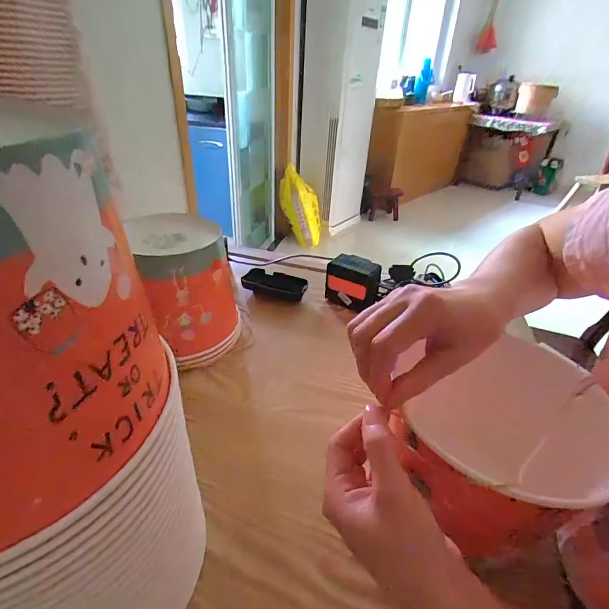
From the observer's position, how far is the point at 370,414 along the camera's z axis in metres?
0.250

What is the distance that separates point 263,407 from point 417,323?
24.0 cm

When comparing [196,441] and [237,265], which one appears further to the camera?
[237,265]

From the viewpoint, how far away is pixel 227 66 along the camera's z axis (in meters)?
1.814

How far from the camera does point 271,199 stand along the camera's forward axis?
2.391m

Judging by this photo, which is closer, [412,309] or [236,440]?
[412,309]

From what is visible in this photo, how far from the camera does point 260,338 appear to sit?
0.522 m

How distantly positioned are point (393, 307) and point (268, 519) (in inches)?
8.34

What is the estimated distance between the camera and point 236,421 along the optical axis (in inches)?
15.62

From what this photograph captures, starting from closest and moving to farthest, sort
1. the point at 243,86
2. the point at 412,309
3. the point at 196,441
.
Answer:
the point at 412,309 < the point at 196,441 < the point at 243,86

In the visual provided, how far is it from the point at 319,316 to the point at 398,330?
0.334 m

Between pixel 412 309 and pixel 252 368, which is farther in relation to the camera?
pixel 252 368

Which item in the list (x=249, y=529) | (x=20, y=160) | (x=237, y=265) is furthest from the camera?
(x=237, y=265)

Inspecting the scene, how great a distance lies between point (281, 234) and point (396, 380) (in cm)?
247.9

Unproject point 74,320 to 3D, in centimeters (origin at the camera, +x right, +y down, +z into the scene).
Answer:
(-8.0, 0.6, 12.7)

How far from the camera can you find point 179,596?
25.4 centimetres

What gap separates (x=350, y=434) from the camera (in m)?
0.250

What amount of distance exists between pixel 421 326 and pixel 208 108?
110.26 inches

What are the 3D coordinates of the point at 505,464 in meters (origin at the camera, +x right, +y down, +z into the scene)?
(0.163, 0.130, 0.295)

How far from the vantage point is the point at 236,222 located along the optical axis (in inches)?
99.92

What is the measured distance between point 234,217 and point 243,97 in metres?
0.804

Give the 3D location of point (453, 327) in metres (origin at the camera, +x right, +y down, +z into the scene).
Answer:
(0.101, 0.015, 0.246)

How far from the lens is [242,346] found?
19.84 inches
